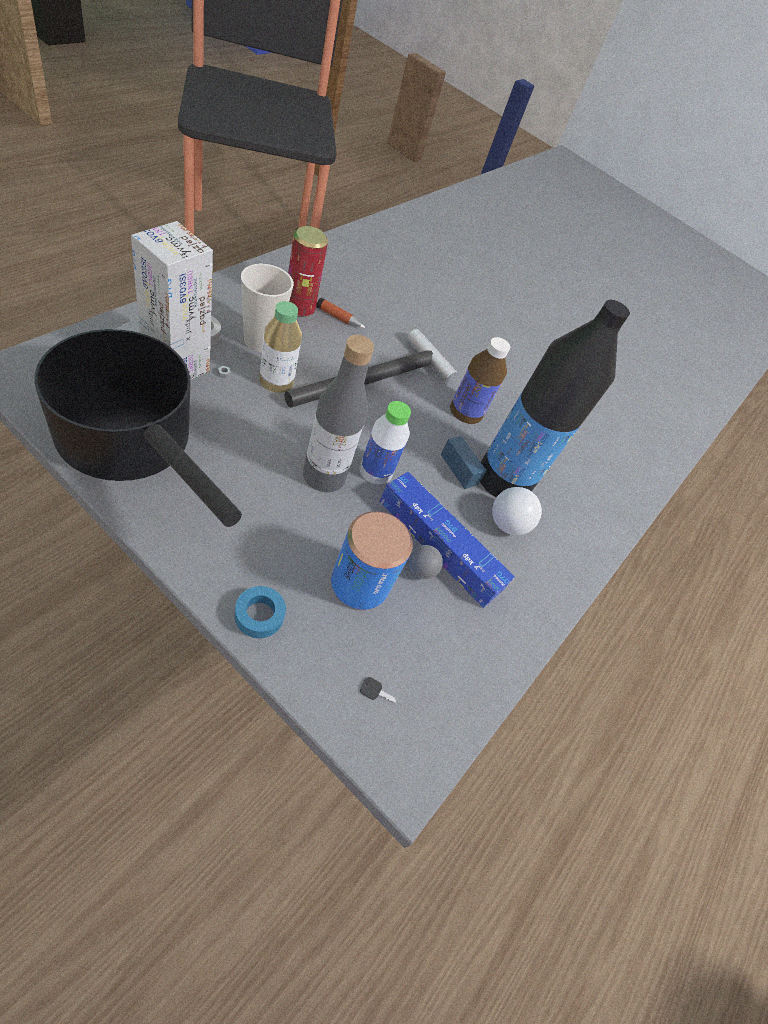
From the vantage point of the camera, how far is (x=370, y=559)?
2.129ft

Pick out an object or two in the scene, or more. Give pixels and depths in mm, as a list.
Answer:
- box [175,291]: 739 mm

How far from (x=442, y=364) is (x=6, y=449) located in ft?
3.675

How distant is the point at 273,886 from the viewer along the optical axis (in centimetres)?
110.6

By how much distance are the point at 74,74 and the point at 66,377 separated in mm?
2593

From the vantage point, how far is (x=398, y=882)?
3.803 ft

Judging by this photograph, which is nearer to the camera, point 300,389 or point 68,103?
point 300,389

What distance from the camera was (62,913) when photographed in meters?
1.012

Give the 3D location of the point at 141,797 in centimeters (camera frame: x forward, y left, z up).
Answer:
(113.4, 45.1, -53.1)

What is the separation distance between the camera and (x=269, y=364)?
866 mm

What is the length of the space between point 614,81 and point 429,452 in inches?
51.60

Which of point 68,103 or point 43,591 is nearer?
point 43,591

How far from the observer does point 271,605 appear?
2.305ft

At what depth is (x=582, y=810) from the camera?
1324 millimetres

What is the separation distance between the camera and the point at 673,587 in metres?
1.755

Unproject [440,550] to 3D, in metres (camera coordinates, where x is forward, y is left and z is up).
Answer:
(0.787, -0.073, -0.050)

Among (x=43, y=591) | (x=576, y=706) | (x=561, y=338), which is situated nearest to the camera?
(x=561, y=338)

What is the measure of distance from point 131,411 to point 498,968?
1.158 m
